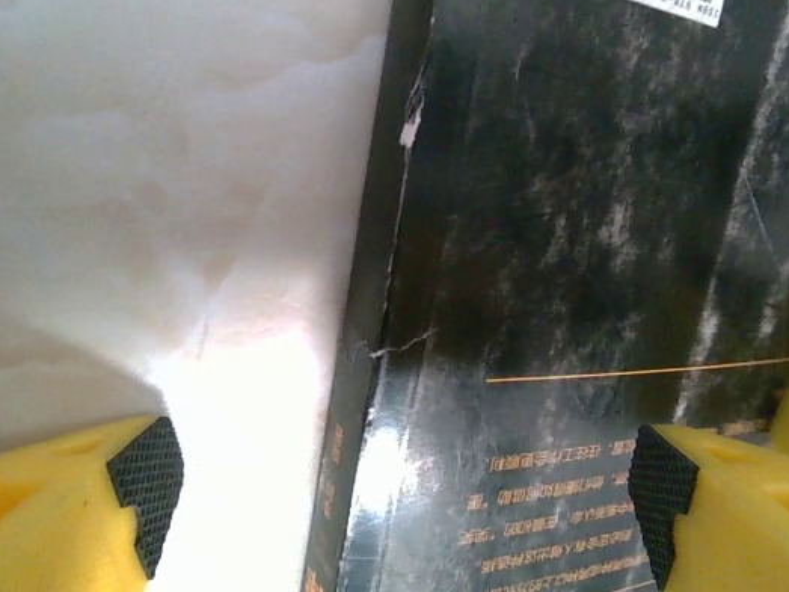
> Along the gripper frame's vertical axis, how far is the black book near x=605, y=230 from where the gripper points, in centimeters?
2.8 up
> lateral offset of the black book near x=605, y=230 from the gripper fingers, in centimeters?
3.5 right
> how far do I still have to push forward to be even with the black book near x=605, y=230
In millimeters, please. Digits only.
23
